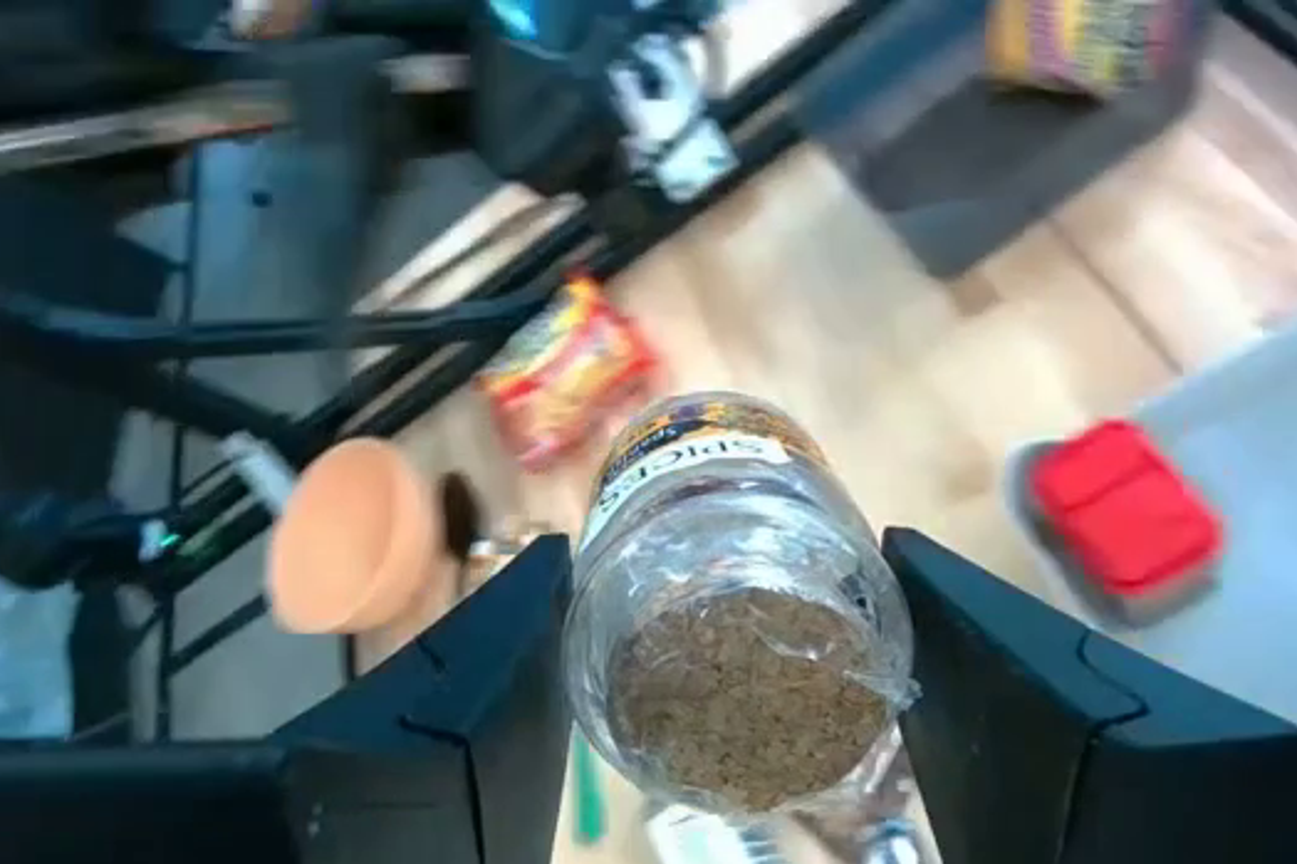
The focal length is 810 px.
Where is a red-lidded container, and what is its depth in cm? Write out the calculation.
Pixel: (1132, 521)
Endpoints: (1075, 561), (1178, 476)
Span in the image = √((1178 - 1075)² + (561 - 476)²) = 134 px
True span ≈ 5.0 cm
Distance = focal length × true span / span in the image = 810 × 5.0 / 134 = 30.2 cm
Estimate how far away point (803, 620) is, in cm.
8.1
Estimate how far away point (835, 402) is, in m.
0.499
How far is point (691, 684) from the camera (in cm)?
8.4
